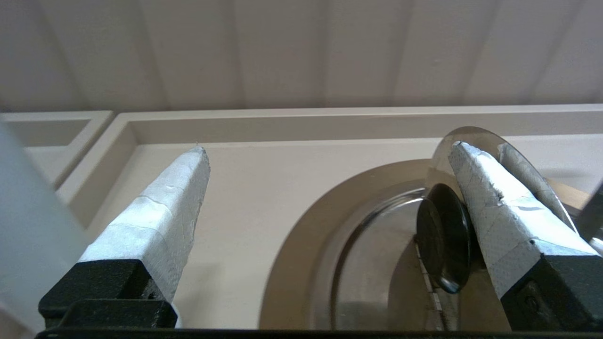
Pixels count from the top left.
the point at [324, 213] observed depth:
0.203 m
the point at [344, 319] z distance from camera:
0.152 m
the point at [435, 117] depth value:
0.314 m
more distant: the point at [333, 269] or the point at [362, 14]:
The point at [362, 14]
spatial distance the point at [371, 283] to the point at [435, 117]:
0.212 m
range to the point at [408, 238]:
0.191 m
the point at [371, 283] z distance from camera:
0.168 m
